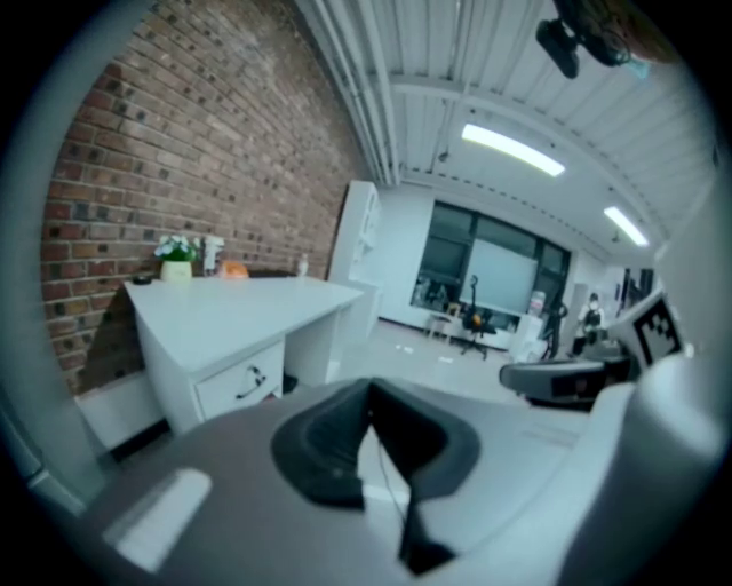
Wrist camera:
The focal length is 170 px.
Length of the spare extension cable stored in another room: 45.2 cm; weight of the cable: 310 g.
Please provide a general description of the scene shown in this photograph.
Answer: The photograph shows a wide-angle view of an indoor room with a brick wall on the left and a pale ceiling fitted with bright strip lights. A white piece of furniture bearing a potted plant and several small items stands against the wall. Large windows and an office chair are visible in the background.
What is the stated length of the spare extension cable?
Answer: 45.2 cm
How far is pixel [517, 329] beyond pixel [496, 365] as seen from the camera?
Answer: ~1.5 feet
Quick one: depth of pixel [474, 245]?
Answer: ~9.7 feet
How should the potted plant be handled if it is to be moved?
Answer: Grip the pot gently and keep it upright.
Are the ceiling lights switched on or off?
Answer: Switched on.
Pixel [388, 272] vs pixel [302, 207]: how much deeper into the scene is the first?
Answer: ~5.8 feet
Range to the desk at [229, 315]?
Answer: ~1.3 feet
